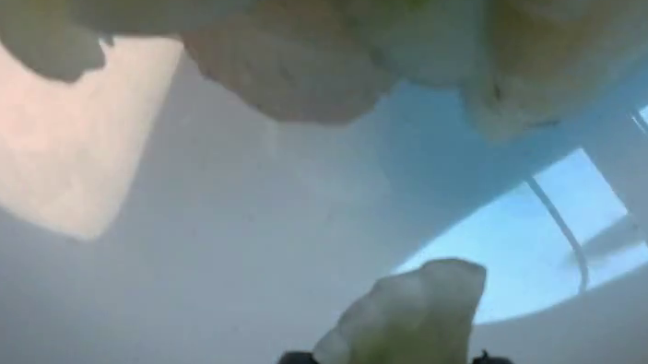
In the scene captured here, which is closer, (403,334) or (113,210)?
(403,334)

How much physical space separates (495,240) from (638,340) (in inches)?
1.61

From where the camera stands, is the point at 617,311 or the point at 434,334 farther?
the point at 617,311

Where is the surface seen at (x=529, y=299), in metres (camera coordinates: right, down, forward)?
(0.041, 0.024, 0.165)

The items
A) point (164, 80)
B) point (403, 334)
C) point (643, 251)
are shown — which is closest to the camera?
point (403, 334)

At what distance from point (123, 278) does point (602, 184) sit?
0.296 ft

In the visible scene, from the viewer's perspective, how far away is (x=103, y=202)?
14.6 centimetres

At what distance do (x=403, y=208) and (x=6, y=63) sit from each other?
7.0 centimetres

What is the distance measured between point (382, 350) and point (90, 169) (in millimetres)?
63

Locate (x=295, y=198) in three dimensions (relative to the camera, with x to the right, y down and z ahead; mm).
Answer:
(-5, 3, 149)

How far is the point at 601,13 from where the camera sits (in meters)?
0.118

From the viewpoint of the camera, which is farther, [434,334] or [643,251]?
[643,251]

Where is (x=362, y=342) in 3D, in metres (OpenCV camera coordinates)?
(0.005, 0.021, 0.109)

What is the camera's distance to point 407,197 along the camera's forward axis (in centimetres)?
15.1

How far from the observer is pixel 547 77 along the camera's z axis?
0.126m

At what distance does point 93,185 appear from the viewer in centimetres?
14.5

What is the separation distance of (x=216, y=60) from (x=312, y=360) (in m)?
0.046

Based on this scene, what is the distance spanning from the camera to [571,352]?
171 millimetres

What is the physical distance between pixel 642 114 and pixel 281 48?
0.230ft

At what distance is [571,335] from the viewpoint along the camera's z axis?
0.556 feet

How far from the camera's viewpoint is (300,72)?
0.397 ft

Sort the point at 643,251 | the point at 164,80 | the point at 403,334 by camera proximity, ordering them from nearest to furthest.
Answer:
the point at 403,334 < the point at 164,80 < the point at 643,251

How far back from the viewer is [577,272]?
0.163m
